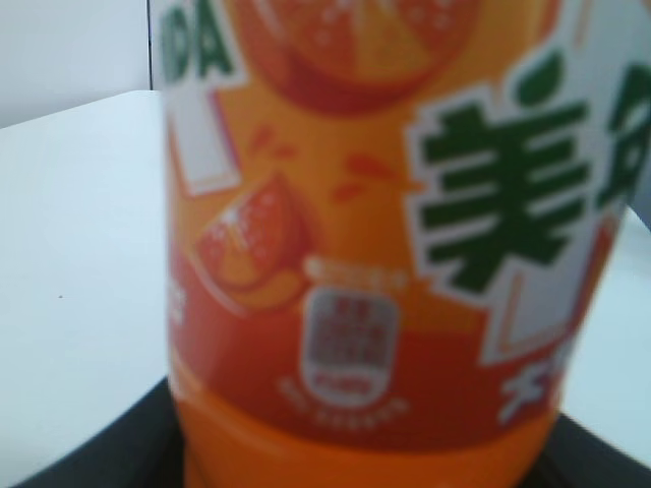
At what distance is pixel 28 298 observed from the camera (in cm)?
27.0

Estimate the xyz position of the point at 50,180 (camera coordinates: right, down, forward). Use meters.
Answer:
(-0.205, -0.037, 0.371)

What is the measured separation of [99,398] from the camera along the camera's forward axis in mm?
230

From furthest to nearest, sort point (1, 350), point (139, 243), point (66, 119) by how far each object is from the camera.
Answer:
1. point (66, 119)
2. point (139, 243)
3. point (1, 350)

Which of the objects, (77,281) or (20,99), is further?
(20,99)

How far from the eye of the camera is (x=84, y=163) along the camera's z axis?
40.4cm

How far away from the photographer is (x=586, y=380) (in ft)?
0.79

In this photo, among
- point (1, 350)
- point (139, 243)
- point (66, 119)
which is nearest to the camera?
point (1, 350)

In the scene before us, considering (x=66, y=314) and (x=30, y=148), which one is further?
(x=30, y=148)

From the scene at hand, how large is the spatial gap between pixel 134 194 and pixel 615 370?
0.33 m

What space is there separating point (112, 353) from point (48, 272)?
74mm

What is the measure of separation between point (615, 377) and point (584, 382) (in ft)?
0.07

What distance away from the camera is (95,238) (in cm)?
32.5

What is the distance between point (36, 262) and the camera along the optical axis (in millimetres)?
294

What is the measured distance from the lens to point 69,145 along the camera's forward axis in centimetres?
42.2

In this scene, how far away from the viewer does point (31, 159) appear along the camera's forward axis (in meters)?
0.39

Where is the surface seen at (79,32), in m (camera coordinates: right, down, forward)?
(-0.260, -0.207, 0.527)

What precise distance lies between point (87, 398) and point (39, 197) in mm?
180

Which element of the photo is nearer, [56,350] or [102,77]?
[56,350]

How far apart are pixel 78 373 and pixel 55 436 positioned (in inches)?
1.30

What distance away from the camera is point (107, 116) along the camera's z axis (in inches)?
19.33

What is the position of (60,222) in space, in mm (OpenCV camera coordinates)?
(-176, -5, 331)

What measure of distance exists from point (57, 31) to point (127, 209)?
0.28m
